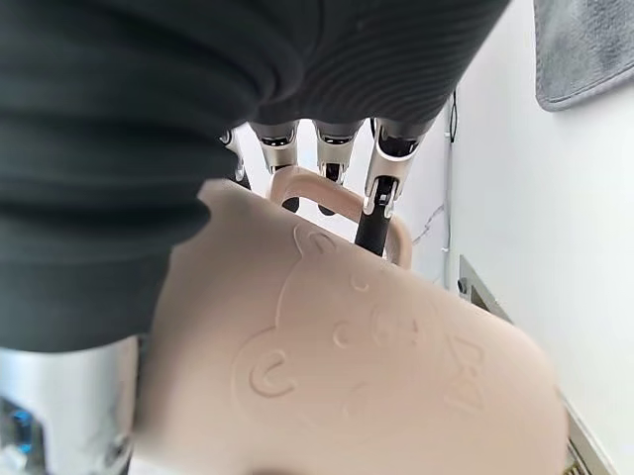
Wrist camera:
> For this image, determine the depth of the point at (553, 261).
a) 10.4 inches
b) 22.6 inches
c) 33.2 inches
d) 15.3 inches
a
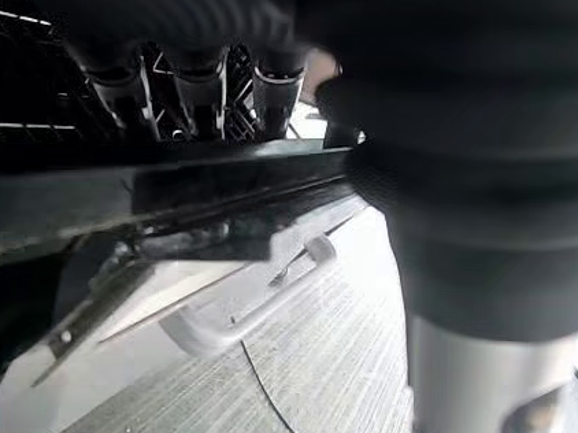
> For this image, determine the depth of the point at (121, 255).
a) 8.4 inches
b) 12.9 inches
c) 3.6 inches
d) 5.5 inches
c
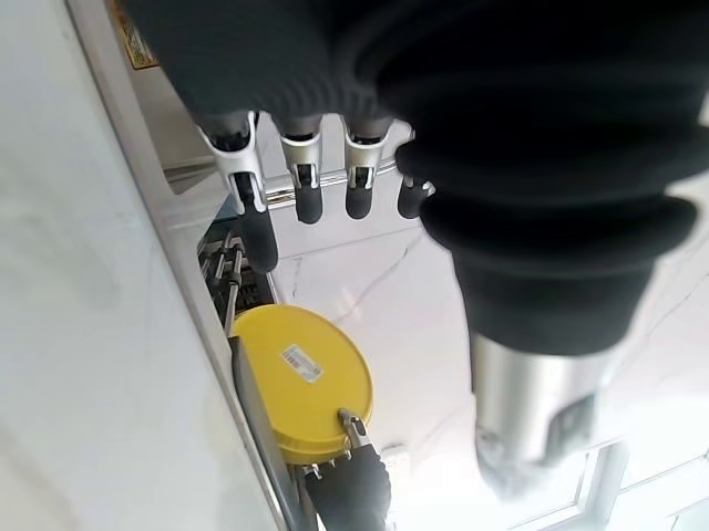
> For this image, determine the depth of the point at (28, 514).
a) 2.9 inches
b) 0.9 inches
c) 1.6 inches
a
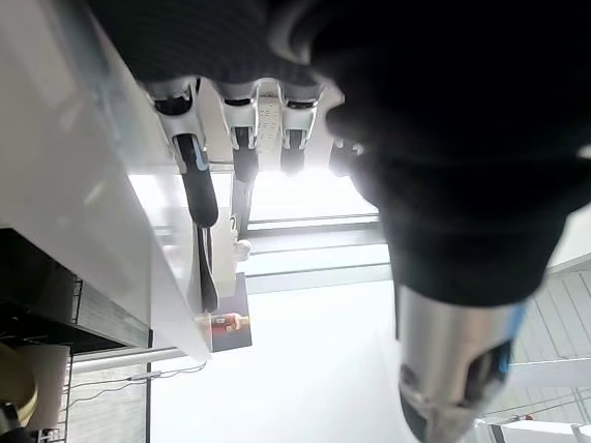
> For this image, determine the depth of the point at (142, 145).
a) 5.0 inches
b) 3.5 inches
a
